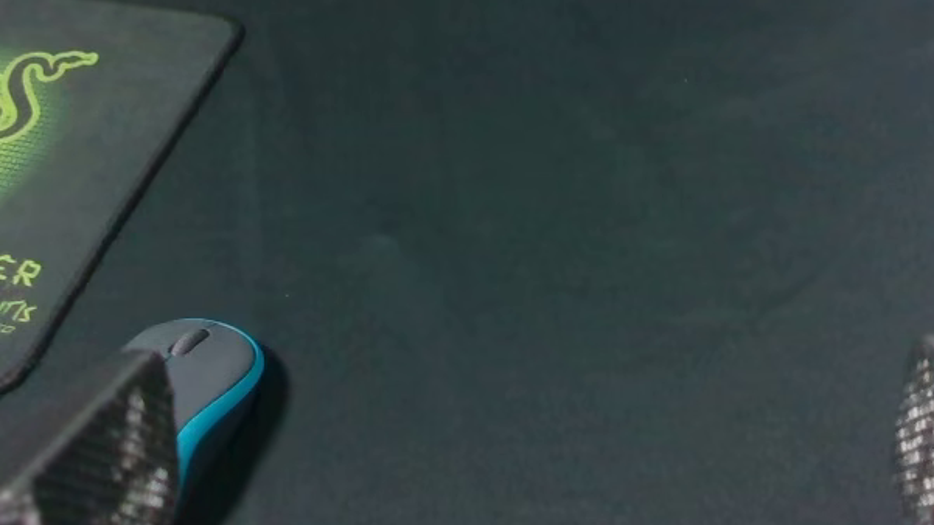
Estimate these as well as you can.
The gripper must shift which way to line up with the mouse, left or right?
(A) right (B) left
Answer: B
